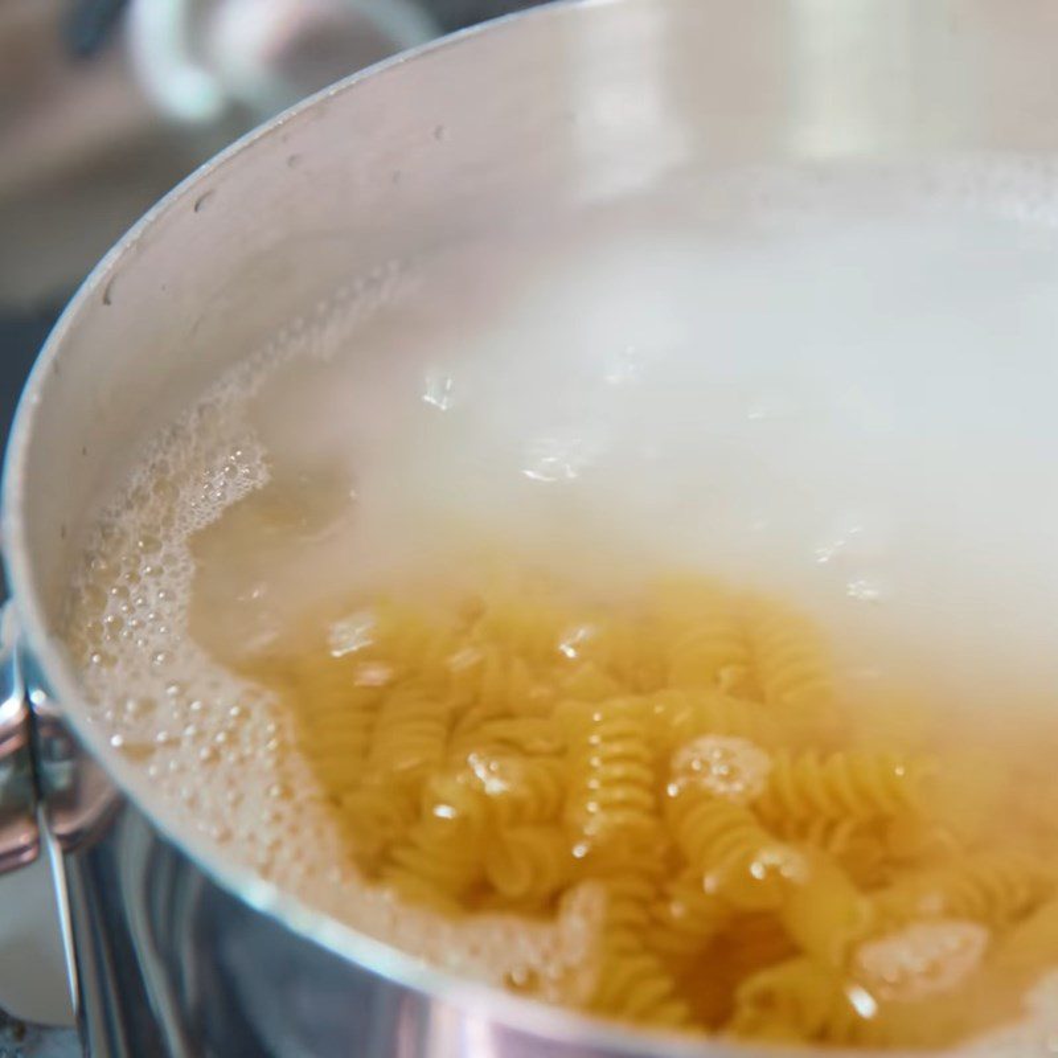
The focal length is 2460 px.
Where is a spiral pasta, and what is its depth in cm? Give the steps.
Location: (841, 786)
Opposite edges: (767, 788), (921, 783)
Size in pixels = √((921 − 767)² + (788 − 783)²) = 154 px
Real size ≈ 3.3 cm
Distance from the camera = focal length × real size / size in pixels = 2460 × 3.3 / 154 = 52.7 cm
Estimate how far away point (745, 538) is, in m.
0.63
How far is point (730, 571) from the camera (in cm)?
61.5
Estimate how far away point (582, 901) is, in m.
0.50
